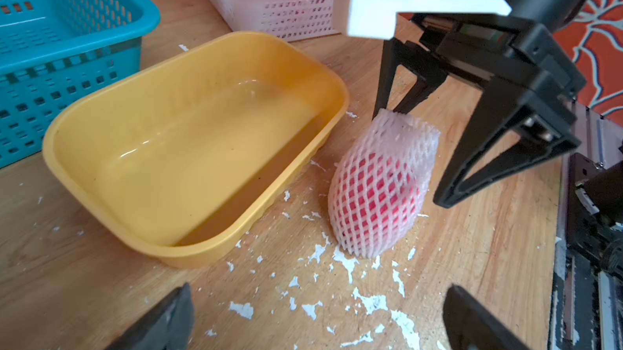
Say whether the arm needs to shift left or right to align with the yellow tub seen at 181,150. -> With respect to the fingers, the yellow tub seen at 181,150 is located on the left.
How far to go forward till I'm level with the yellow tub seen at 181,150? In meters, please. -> Only counting the approach direction, the yellow tub seen at 181,150 is forward of the fingertip plane by 0.178 meters.
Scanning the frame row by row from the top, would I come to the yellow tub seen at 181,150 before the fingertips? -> Yes.
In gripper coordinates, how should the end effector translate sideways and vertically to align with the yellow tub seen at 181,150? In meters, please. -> Aligning the claw with the yellow tub seen at 181,150 in the gripper frame takes 0.140 meters to the left and 0.034 meters down.
